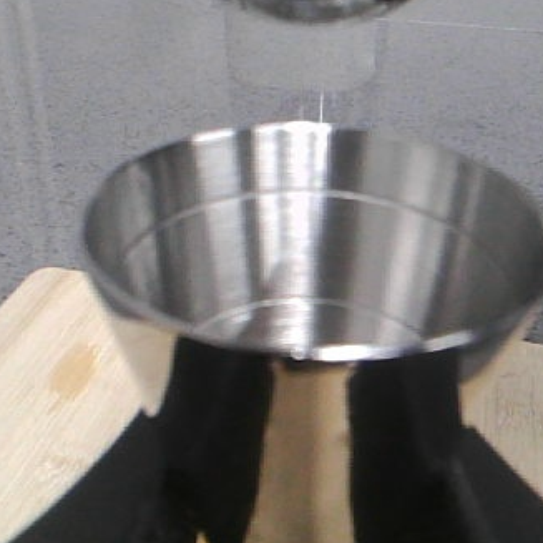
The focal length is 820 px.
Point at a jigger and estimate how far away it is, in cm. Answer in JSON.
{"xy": [327, 278], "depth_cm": 10.7}
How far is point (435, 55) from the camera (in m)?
0.664
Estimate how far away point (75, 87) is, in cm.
58.8
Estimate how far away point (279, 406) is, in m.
0.066
